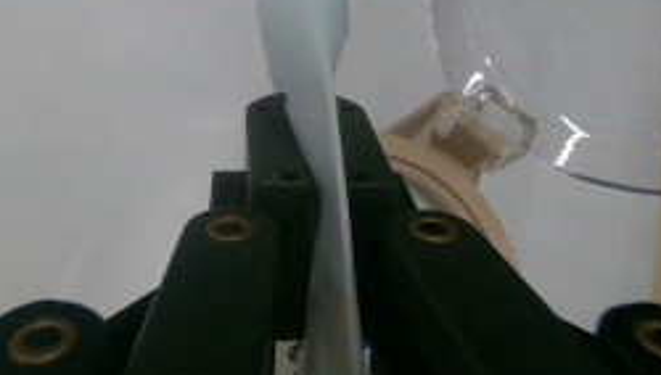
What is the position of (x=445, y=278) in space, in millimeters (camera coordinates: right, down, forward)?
(14, 11, 72)

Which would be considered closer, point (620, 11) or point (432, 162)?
point (432, 162)

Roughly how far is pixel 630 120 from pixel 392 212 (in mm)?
255

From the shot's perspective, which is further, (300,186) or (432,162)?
(432,162)

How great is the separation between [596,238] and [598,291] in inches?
0.95

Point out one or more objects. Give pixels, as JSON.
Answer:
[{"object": "clear round plastic lid", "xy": [625, 25]}, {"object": "packet", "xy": [323, 236]}]

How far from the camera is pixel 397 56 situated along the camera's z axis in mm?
265

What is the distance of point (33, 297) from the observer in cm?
19.2

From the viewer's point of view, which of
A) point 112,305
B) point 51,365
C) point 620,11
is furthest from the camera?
point 620,11

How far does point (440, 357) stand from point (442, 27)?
0.264 ft

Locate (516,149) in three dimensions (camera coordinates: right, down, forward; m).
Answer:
(0.044, -0.009, 0.142)

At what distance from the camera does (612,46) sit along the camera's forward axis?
0.307 m

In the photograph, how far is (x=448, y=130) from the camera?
14.8 centimetres

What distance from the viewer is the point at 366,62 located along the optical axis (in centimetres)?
25.8

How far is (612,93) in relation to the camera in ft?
0.987

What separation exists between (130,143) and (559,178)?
0.195 m

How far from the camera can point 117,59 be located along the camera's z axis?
220mm

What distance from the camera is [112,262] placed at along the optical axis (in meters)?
0.204
